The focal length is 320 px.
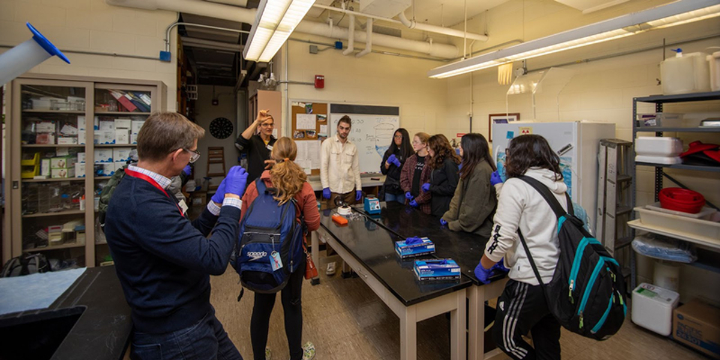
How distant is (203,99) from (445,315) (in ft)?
25.1

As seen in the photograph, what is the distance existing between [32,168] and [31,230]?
2.03ft

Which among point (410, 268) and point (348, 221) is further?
point (348, 221)

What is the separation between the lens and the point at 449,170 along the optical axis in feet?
9.41

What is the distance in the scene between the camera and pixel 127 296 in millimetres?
1058

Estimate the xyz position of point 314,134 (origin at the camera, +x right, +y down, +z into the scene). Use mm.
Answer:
(-637, -629, 4484)

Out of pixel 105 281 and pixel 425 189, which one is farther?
pixel 425 189

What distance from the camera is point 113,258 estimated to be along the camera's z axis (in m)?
1.05

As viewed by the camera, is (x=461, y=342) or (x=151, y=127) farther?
(x=461, y=342)

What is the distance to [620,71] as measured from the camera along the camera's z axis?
126 inches

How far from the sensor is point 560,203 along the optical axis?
60.5 inches

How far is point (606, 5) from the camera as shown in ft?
9.91

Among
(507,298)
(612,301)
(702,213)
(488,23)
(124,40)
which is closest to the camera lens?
(612,301)

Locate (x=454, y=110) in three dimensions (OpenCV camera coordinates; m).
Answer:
(1.56, -1.14, 5.32)

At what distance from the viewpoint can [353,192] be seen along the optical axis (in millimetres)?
4152

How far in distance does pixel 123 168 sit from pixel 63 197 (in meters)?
1.10

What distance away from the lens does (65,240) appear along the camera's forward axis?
3.29 m

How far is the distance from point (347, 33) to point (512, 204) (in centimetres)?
359

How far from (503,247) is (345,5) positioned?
136 inches

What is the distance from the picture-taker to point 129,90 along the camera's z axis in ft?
11.0

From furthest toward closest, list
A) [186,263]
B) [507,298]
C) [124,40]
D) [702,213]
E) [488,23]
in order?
[488,23] > [124,40] > [702,213] > [507,298] > [186,263]

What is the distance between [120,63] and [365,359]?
3.82 metres

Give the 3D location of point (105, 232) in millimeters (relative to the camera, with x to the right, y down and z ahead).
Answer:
(-801, 165, 1018)
